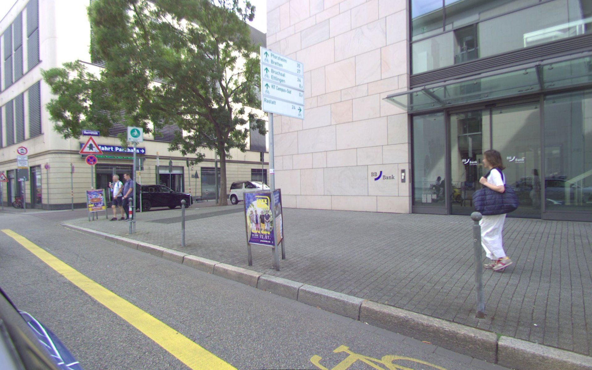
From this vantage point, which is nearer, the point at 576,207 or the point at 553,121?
the point at 576,207

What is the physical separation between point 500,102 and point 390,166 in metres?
3.64

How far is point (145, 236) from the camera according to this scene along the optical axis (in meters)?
8.65

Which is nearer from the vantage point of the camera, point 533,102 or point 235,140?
point 533,102

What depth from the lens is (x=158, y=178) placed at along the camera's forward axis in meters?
26.6

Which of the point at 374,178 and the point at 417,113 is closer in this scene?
the point at 417,113

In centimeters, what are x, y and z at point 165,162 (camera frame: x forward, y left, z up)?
(2908, 1195, 198)

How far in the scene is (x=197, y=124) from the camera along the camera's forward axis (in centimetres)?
1860

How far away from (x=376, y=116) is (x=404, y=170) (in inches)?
87.3

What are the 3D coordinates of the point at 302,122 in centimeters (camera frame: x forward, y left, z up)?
(1339, -46, 261)

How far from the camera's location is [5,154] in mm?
30002

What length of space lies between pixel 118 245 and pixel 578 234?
10783 mm

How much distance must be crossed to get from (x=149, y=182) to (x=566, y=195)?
28151mm

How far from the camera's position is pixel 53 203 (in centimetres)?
2254

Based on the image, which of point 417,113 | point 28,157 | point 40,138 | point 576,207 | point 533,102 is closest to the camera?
point 576,207

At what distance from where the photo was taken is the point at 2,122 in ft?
101

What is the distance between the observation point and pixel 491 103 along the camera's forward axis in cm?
903

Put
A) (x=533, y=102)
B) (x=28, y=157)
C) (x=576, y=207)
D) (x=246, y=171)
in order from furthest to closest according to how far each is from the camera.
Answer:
(x=246, y=171), (x=28, y=157), (x=533, y=102), (x=576, y=207)

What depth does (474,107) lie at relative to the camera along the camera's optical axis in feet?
31.0

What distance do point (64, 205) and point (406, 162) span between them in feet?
78.7

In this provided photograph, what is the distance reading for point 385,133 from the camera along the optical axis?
1092 cm

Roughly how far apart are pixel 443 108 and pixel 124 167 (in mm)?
25052

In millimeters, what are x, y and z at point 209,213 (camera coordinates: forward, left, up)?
(13516, 3608, -1277)
